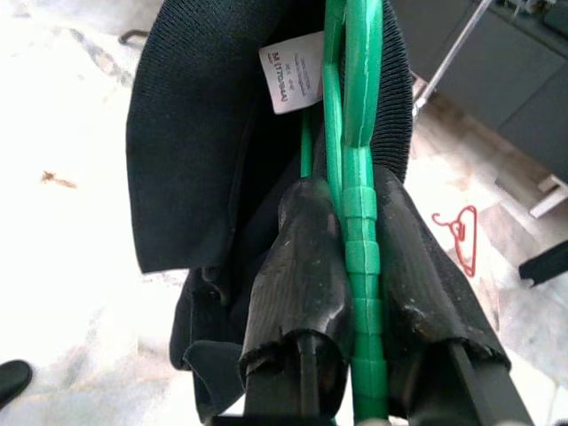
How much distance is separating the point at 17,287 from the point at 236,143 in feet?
2.651

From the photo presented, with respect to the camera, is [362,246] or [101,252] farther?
[101,252]

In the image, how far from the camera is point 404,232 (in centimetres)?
6.4

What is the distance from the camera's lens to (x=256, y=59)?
128mm

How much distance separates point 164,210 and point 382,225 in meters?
0.117

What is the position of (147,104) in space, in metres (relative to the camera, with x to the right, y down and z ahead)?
(-0.049, -0.037, 0.128)

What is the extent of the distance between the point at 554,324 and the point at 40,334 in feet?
4.628

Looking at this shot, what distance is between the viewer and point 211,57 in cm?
11.9

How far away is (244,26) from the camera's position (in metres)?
0.115

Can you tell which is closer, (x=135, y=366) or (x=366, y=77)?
(x=366, y=77)

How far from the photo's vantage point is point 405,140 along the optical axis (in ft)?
0.363

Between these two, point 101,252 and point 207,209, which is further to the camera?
point 101,252

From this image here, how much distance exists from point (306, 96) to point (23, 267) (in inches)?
34.01

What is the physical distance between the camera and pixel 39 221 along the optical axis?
82.8 cm

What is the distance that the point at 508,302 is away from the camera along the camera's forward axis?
113.5cm

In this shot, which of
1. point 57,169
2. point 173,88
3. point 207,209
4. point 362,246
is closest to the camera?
point 362,246

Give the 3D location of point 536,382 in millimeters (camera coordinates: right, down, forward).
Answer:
(694, 482, 986)

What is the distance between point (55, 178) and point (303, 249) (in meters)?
1.030

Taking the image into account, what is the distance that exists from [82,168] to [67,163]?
3.7cm

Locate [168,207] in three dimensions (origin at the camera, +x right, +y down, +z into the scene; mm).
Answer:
(-52, 0, 159)

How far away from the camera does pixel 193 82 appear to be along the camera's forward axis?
125 millimetres

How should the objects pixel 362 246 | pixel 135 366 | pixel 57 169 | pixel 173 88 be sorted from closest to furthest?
1. pixel 362 246
2. pixel 173 88
3. pixel 135 366
4. pixel 57 169

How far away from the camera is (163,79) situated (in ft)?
0.403
